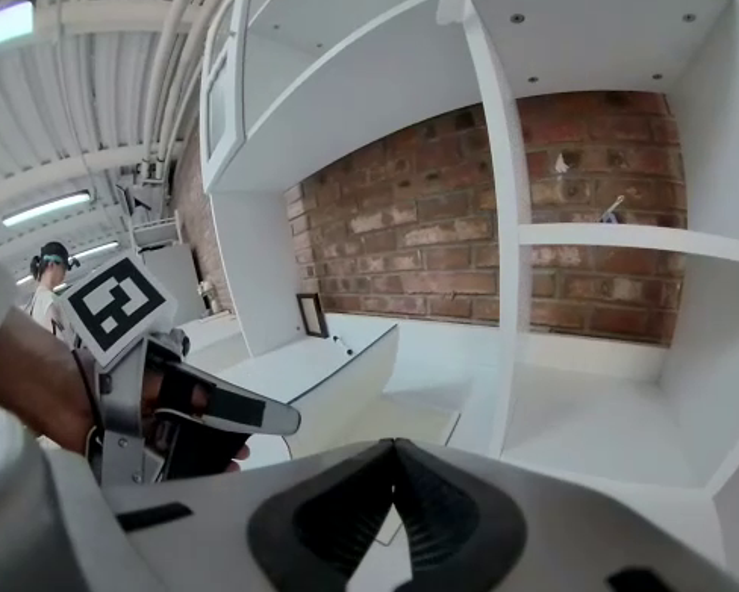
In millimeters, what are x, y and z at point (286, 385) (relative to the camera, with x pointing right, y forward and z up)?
(-195, 497, -202)

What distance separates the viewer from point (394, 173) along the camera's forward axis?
1.817 feet

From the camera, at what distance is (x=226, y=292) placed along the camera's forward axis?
70.84 inches

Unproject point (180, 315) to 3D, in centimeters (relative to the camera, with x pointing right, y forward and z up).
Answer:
(-198.3, 208.7, -14.6)

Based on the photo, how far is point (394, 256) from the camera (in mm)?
616

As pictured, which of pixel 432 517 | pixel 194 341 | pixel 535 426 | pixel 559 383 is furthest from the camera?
pixel 194 341

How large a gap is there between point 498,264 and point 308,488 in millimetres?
501

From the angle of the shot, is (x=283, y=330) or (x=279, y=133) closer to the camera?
(x=279, y=133)

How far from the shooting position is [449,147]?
1.476 feet

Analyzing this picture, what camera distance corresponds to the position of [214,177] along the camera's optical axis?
0.511 metres

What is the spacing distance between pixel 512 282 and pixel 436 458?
0.150m

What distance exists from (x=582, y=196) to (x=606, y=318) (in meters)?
0.236

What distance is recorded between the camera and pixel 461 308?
1.705ft

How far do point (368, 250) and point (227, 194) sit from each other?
1.500 ft

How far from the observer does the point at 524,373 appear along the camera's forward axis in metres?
0.344

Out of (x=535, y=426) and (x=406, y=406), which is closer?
(x=535, y=426)

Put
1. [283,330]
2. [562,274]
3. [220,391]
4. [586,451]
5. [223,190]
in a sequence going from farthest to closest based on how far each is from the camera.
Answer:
[283,330] → [223,190] → [562,274] → [586,451] → [220,391]

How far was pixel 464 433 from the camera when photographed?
0.864 ft

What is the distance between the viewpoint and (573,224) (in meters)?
0.129

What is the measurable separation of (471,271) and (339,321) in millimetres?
414

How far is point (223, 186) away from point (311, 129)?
342 millimetres

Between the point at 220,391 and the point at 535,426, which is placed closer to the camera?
the point at 220,391

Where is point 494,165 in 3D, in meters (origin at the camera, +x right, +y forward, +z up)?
(0.094, 0.155, 0.105)
